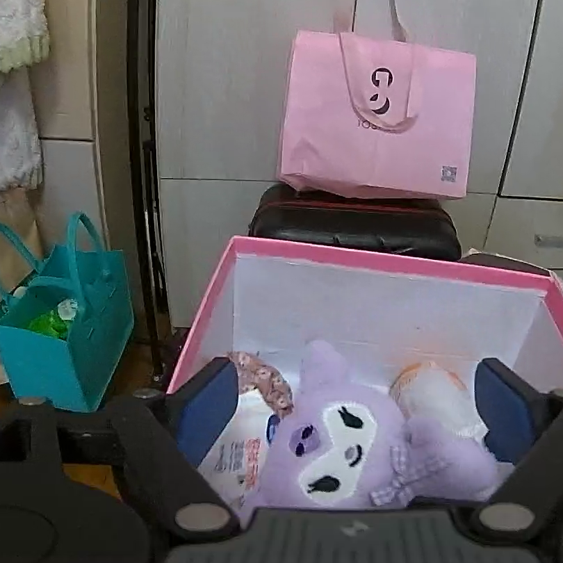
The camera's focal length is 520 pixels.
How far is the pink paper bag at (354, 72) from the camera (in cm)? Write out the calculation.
Real span: about 30.8 cm
Edge pixels: (289, 65), (474, 87)
Apparent span = sqrt((474 - 289)^2 + (87 - 65)^2) = 186 px
Distance from the camera = focal length * real span / apparent span = 520 * 30.8 / 186 = 86.1 cm
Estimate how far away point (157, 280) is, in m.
1.10
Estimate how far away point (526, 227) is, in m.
1.12
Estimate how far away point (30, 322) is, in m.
0.83
